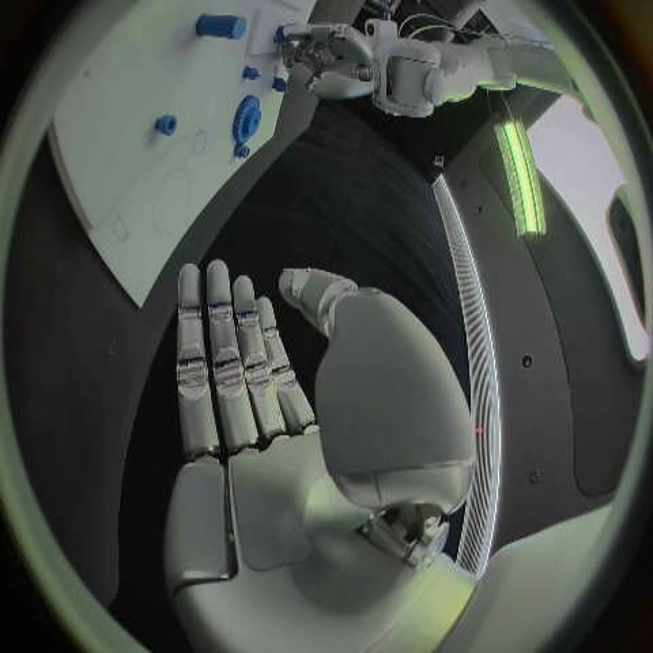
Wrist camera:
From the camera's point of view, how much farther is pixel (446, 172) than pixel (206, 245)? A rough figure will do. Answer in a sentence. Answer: The range offset of pixel (446, 172) beyond pixel (206, 245) is 1.9 m.
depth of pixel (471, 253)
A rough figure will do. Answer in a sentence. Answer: The range from the camera to pixel (471, 253) is 1.7 m.
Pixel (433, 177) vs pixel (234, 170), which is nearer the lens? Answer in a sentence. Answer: Comparing pixel (433, 177) with pixel (234, 170), the nearer to the camera is pixel (234, 170).
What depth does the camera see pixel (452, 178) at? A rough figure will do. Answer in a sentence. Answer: Pixel (452, 178) sits 2.1 m from the camera.
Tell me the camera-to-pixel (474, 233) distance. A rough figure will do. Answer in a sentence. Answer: From where the picture was taken, pixel (474, 233) is about 1.7 m away.
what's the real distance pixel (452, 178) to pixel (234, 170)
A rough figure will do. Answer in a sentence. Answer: From pixel (452, 178) to pixel (234, 170) it is 3.3 m.
